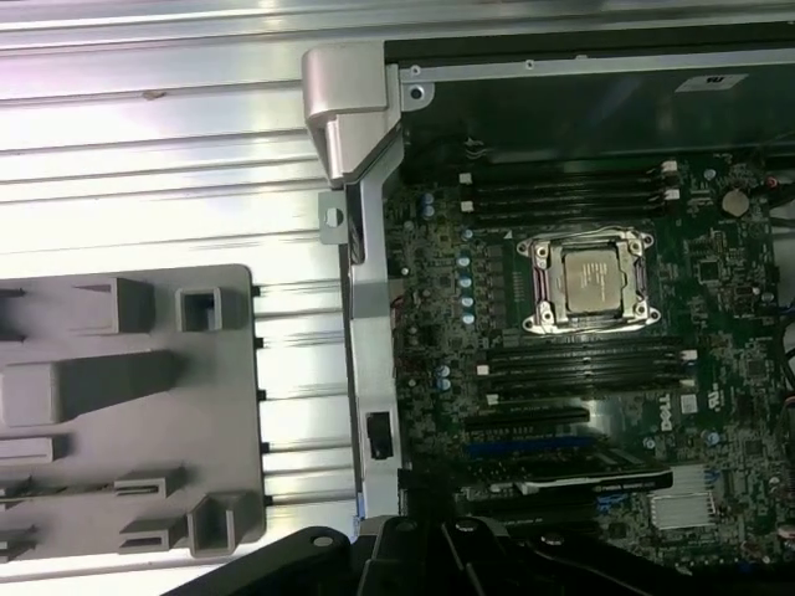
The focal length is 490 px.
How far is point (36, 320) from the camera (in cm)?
36.3
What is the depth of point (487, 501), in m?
0.353
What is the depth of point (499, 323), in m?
0.353
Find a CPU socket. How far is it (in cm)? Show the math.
Location: (589, 273)
Edge pixels: (535, 286), (645, 277)
Apparent size = √((645 − 535)² + (286 − 277)²) = 110 px
Actual size ≈ 8.2 cm
Distance = focal length × actual size / apparent size = 490 × 8.2 / 110 = 36.5 cm
